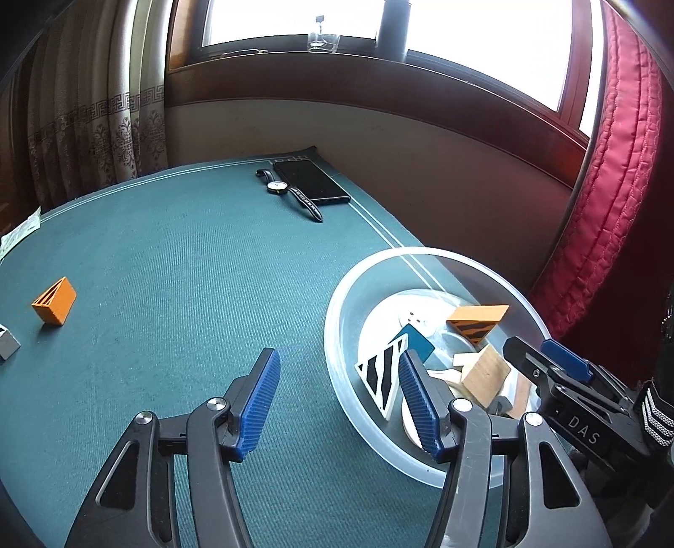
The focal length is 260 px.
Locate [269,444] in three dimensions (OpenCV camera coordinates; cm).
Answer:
(-4.2, 10.1, 13.7)

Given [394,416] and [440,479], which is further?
[394,416]

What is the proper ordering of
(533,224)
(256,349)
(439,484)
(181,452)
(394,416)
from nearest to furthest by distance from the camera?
1. (181,452)
2. (439,484)
3. (394,416)
4. (256,349)
5. (533,224)

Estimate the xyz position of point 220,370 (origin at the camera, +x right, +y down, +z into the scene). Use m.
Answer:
(-0.085, 0.062, 0.167)

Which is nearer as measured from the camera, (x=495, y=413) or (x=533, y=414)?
(x=533, y=414)

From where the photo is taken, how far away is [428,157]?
1.508 feet

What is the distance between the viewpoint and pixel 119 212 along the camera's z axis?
281 millimetres

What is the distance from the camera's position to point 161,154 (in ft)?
1.729

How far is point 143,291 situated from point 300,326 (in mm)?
160

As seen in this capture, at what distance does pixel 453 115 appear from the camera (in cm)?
38.7

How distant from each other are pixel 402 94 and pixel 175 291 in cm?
49.7

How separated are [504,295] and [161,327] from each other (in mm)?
337

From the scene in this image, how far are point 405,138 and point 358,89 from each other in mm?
138

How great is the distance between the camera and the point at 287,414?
0.154 metres

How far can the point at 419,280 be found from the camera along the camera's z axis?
26.9 centimetres

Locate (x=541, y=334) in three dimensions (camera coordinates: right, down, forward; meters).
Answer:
(0.207, 0.050, 0.199)

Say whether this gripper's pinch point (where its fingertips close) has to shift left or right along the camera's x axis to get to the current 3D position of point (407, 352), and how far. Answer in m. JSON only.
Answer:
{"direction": "right", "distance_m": 0.032}

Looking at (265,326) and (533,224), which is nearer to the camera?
(265,326)

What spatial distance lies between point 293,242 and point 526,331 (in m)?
0.273

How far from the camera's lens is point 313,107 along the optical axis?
0.443 m

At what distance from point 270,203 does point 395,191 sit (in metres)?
0.304

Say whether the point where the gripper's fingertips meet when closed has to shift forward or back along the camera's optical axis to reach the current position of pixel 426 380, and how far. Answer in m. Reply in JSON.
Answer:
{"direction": "back", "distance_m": 0.040}

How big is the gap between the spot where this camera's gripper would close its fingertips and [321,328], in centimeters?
7.9

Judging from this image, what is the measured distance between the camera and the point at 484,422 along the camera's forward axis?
64mm

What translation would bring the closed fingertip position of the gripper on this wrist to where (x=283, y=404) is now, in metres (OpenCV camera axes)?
(-0.036, 0.046, 0.029)

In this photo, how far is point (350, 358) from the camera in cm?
18.1

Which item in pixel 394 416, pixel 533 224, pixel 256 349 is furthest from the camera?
pixel 533 224
